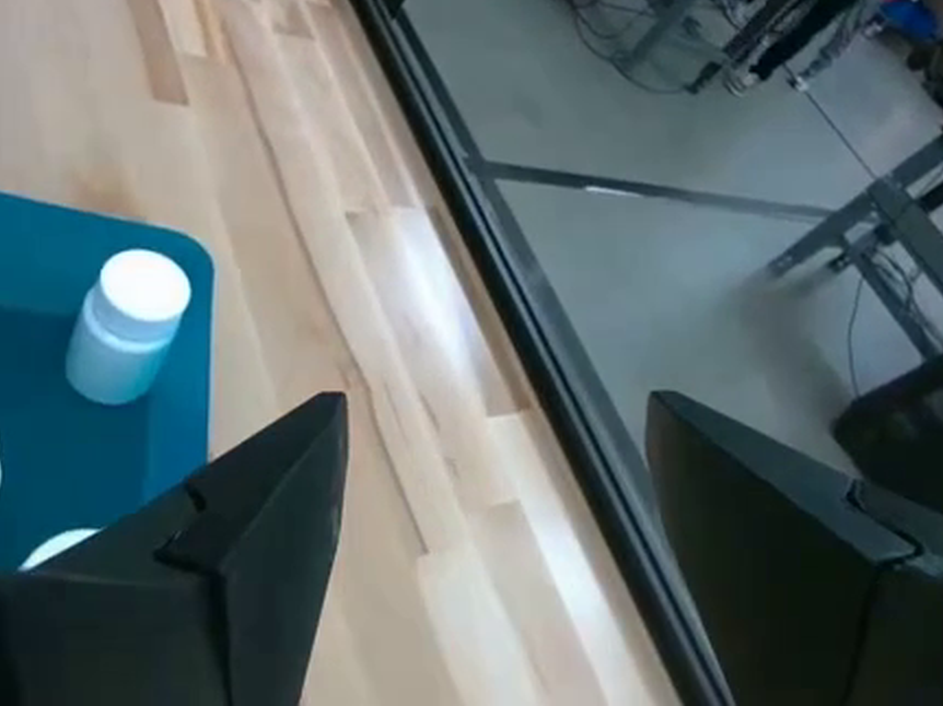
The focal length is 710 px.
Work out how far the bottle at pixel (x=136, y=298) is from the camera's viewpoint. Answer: 28.4 cm.
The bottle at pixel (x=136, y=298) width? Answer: 3.7 cm.
